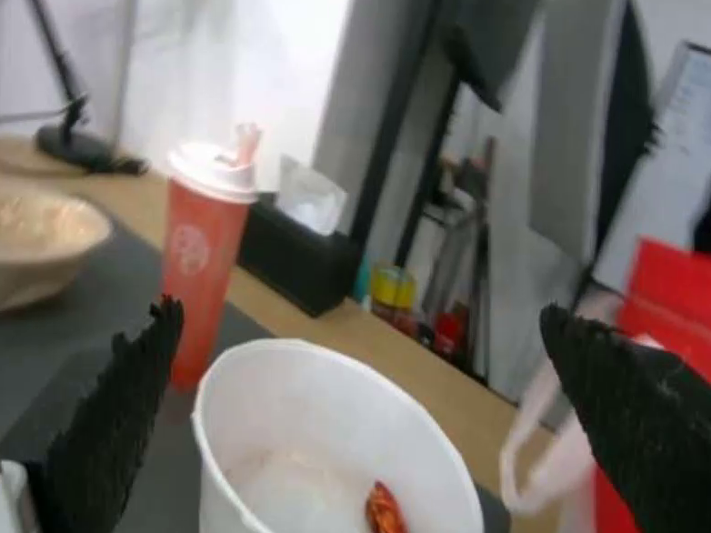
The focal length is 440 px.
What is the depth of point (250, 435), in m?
0.434
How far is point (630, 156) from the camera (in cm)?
133.5
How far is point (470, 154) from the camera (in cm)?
264.1
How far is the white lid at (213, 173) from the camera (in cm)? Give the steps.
Real size ~ 4.4 cm
Opposite edges: (206, 195), (222, 148)
Size in the image = sqrt((222 - 206)**2 + (195 - 148)**2) = 50 px
Distance = focal length * real size / size in the image = 440 * 4.4 / 50 = 38.7 cm
